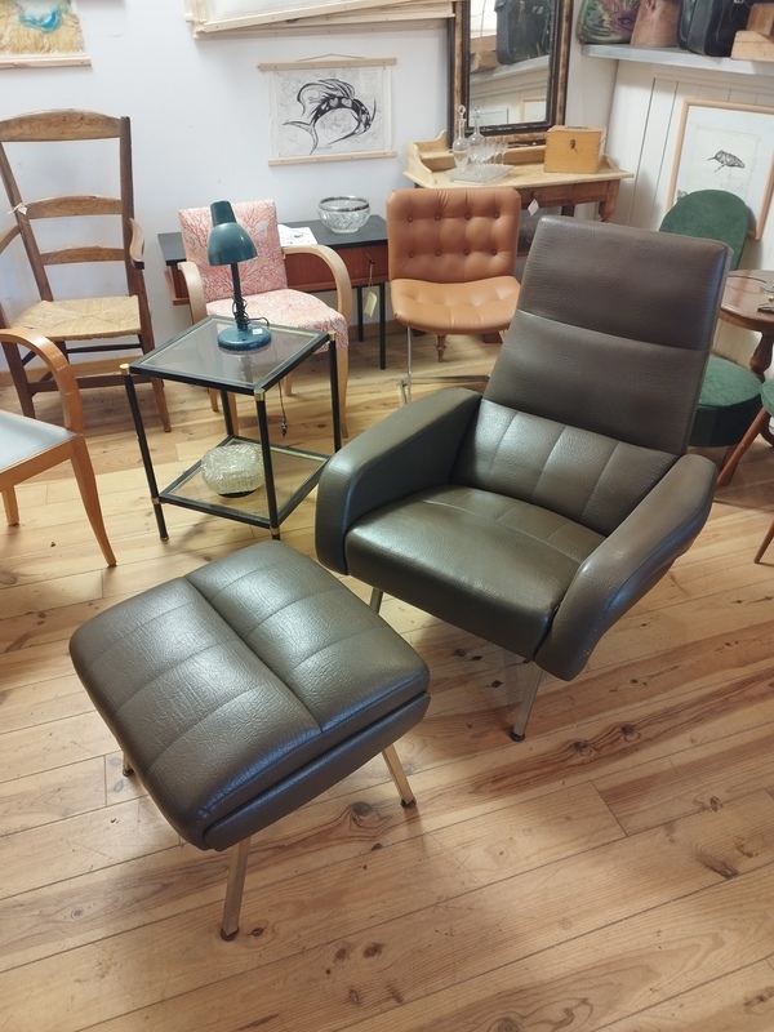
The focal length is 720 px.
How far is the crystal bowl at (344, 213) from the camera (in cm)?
313.2
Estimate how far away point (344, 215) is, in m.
3.075
